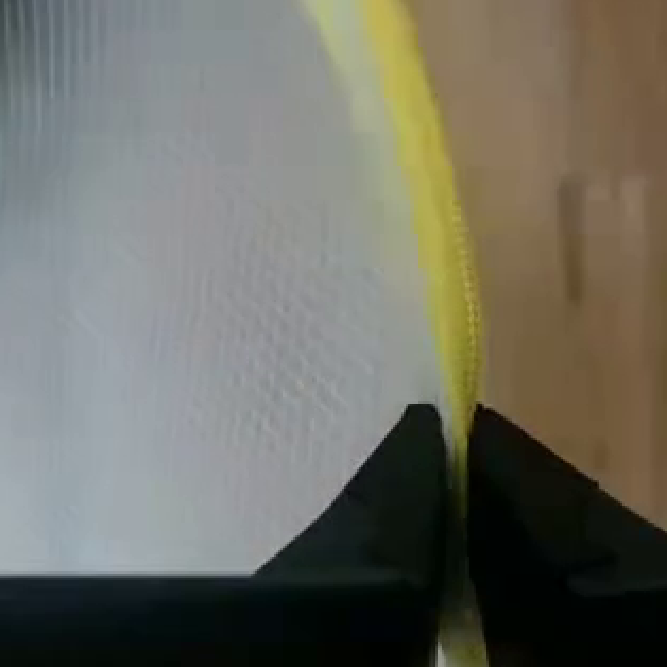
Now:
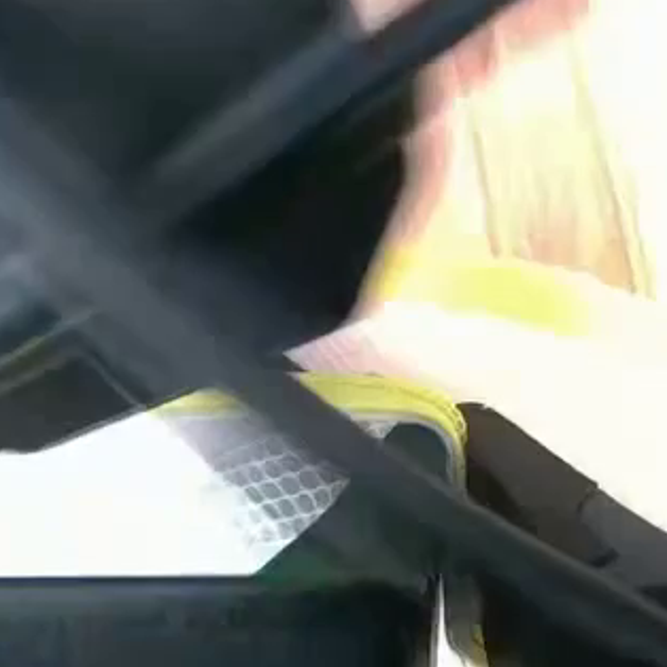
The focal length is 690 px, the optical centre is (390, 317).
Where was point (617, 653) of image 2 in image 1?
on the gripper
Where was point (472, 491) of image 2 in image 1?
on the gripper
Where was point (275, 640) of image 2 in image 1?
on the gripper
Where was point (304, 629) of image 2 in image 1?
on the gripper
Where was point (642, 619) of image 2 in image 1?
on the gripper
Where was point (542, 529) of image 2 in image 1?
on the gripper
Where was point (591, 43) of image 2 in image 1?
out of view
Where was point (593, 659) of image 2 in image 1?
on the gripper
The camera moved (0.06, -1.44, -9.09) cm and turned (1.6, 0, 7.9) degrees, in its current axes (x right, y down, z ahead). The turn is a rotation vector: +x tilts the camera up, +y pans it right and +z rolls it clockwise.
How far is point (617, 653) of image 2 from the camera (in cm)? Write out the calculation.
Match in image 1: it moves with the camera, so can't triangulate
Depth ≈ 4.8 cm
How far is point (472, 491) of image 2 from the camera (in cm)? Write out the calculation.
Match in image 1: it moves with the camera, so can't triangulate
Depth ≈ 8.9 cm
